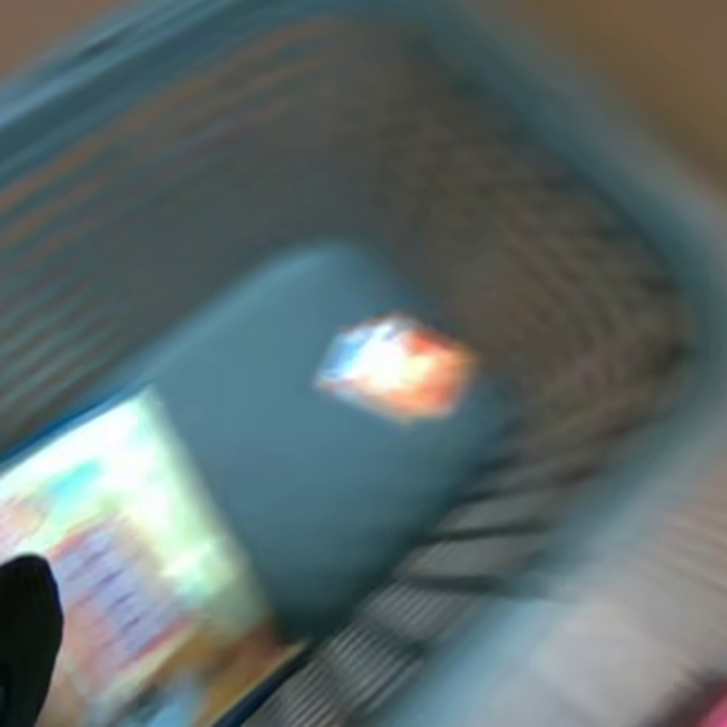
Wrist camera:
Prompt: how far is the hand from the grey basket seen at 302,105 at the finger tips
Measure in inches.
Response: 14.1 inches

